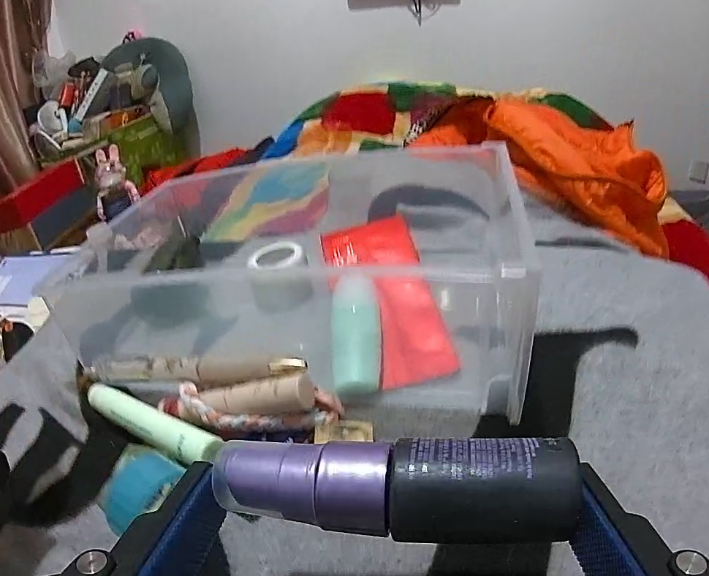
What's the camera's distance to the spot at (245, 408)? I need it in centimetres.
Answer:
18.2 cm
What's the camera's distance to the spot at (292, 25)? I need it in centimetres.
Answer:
160.4 cm
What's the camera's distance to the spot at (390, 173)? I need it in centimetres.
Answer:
29.5 cm
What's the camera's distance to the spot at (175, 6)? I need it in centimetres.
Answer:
160.3 cm
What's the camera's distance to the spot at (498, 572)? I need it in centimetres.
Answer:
12.4 cm
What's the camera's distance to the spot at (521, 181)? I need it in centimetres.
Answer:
49.1 cm
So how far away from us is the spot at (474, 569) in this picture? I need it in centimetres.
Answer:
12.6 cm
